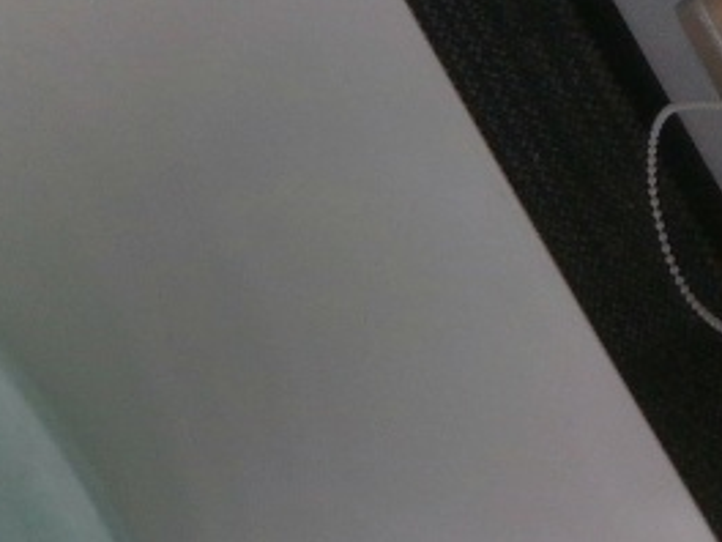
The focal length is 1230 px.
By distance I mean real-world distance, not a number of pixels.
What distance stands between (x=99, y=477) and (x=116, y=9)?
5.6 centimetres

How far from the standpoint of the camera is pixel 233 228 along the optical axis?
0.14 m

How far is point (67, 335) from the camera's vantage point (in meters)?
0.15

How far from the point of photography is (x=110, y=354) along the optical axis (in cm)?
14.6

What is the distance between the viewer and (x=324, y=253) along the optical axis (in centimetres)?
14.4

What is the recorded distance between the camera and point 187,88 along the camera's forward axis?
143 mm

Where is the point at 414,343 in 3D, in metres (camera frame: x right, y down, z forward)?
(0.006, 0.008, 0.144)

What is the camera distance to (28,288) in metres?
0.15

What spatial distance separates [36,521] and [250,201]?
0.154 ft

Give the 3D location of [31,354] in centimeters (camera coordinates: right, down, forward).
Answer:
(-4.0, 1.0, 14.7)

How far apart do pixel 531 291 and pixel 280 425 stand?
0.109 feet

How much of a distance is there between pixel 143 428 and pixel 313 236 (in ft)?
0.10

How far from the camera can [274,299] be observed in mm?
145

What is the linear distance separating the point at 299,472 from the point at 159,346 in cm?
2.2

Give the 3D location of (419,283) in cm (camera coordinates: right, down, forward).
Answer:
(0.7, 0.1, 14.4)

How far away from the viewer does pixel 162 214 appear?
0.475 feet

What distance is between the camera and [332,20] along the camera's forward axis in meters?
0.14
